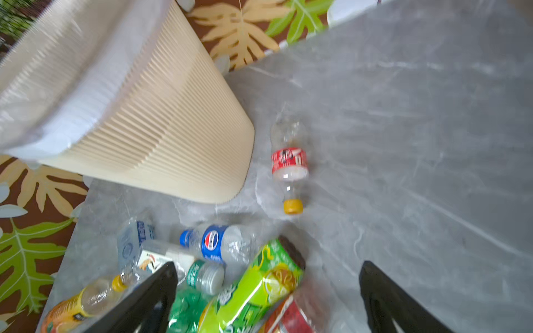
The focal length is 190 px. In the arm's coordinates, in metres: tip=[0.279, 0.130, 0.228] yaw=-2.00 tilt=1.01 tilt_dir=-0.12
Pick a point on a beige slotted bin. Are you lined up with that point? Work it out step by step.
Beige slotted bin: pixel (173, 140)
Going straight down, the gripper lands at: (330, 268)
Gap right in the picture ≈ -0.133 m
Gap up in the picture ≈ 0.130 m
Picture right, in the arm's axes = (cos(yaw), sin(yaw)) = (cos(-2.00), sin(-2.00)) = (-0.416, -0.909)
Picture up, in the arm's axes = (-sin(yaw), cos(yaw)) = (0.909, -0.416)
Move = gap right × picture right + gap up × picture up = -0.133 × (-0.416, -0.909) + 0.130 × (0.909, -0.416) = (0.173, 0.067) m
Goal = tip + move = (0.279, 0.130) + (0.173, 0.067) = (0.452, 0.197) m
Distance to move = √(0.173² + 0.067²) = 0.186 m
Lined up (within 0.02 m)? 0.186 ≥ 0.02, so no
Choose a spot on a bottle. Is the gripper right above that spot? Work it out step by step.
Bottle: pixel (287, 131)
Going straight down, the gripper lands at: (330, 268)
Gap right in the picture ≈ -0.043 m
Gap up in the picture ≈ 0.232 m
Picture right, in the arm's axes = (cos(yaw), sin(yaw)) = (cos(-2.00), sin(-2.00)) = (-0.416, -0.909)
Picture up, in the arm's axes = (-sin(yaw), cos(yaw)) = (0.909, -0.416)
Move = gap right × picture right + gap up × picture up = -0.043 × (-0.416, -0.909) + 0.232 × (0.909, -0.416) = (0.229, -0.057) m
Goal = tip + move = (0.279, 0.130) + (0.229, -0.057) = (0.508, 0.073) m
Distance to move = √(0.229² + (-0.057)²) = 0.236 m
Lined up (within 0.02 m)? 0.236 ≥ 0.02, so no
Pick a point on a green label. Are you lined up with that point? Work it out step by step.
Green label: pixel (195, 268)
Going straight down, the gripper lands at: (330, 268)
Gap right in the picture ≈ -0.213 m
Gap up in the picture ≈ 0.001 m
Picture right, in the arm's axes = (cos(yaw), sin(yaw)) = (cos(-2.00), sin(-2.00)) = (-0.416, -0.909)
Picture up, in the arm's axes = (-sin(yaw), cos(yaw)) = (0.909, -0.416)
Move = gap right × picture right + gap up × picture up = -0.213 × (-0.416, -0.909) + 0.001 × (0.909, -0.416) = (0.090, 0.193) m
Goal = tip + move = (0.279, 0.130) + (0.090, 0.193) = (0.369, 0.323) m
Distance to move = √(0.090² + 0.193²) = 0.213 m
Lined up (within 0.02 m)? 0.213 ≥ 0.02, so no
